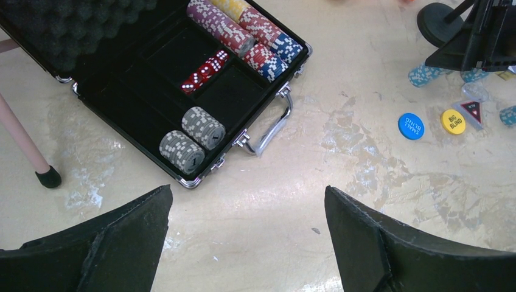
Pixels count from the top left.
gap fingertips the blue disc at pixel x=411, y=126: 16.6 inches.
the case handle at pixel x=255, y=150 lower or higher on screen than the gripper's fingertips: Higher.
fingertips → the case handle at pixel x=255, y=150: 9.2 inches.
